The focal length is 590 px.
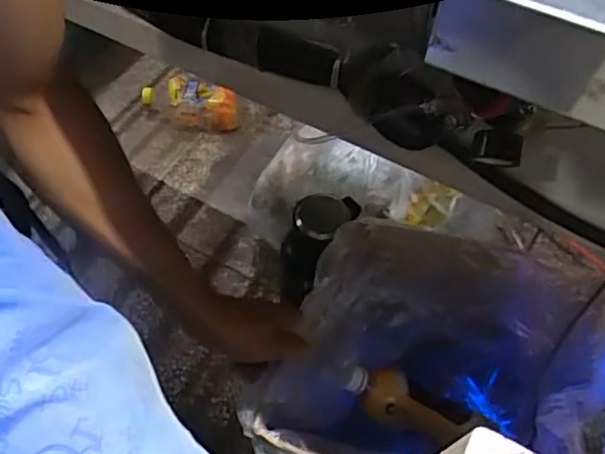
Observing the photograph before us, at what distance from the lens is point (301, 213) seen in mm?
683

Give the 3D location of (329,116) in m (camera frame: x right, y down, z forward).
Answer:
(0.031, -0.127, 0.673)

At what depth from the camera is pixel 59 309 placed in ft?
1.157

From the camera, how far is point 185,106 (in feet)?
3.857

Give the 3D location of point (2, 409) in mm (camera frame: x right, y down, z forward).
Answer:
(-163, 99, 318)

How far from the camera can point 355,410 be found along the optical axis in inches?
26.26

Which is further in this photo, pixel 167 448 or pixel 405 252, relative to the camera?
pixel 405 252

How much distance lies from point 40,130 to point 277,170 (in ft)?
1.631

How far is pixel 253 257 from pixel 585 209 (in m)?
0.591

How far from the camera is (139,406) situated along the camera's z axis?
347 mm

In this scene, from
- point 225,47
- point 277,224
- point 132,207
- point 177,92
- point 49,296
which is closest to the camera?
point 49,296

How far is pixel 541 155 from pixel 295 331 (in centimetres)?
29.8

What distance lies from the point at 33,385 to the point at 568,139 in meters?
0.473

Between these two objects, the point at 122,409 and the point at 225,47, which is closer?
the point at 122,409

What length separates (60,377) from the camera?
1.110 feet

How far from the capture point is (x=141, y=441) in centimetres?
33.3

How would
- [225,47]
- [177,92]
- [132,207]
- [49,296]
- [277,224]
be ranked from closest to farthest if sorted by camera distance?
[49,296], [132,207], [225,47], [277,224], [177,92]

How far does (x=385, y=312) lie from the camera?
711 mm

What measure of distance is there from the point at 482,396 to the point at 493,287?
233mm

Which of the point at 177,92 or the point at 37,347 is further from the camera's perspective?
the point at 177,92

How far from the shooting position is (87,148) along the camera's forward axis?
1.541 ft

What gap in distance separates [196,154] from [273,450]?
73.8cm

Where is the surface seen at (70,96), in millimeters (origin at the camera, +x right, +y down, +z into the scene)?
(-182, -103, 459)
